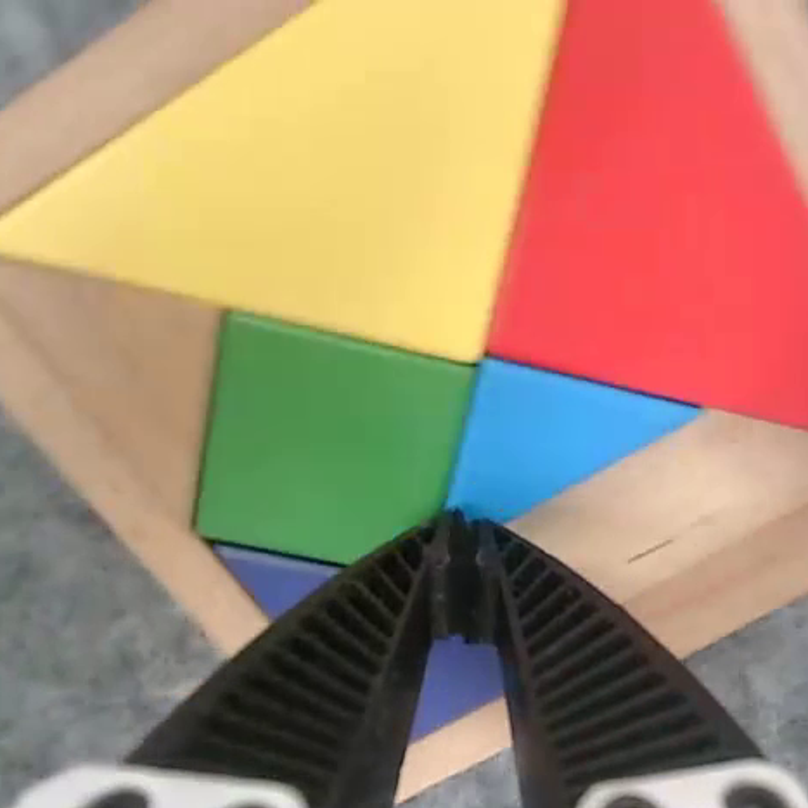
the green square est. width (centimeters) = 3.6
